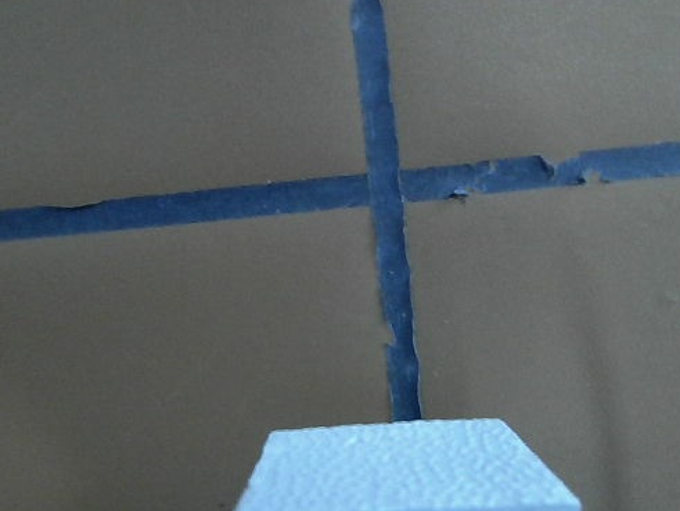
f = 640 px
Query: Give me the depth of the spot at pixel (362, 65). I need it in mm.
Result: In camera coordinates, the spot at pixel (362, 65) has a depth of 195 millimeters.
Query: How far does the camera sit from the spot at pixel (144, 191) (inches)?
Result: In camera coordinates, the spot at pixel (144, 191) has a depth of 7.8 inches.
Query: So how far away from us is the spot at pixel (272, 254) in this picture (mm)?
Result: The camera sees the spot at pixel (272, 254) at a depth of 196 millimeters.
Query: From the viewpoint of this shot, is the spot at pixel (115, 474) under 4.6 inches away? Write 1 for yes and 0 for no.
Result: 0
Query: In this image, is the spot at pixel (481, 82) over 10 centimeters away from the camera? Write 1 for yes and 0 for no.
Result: 1
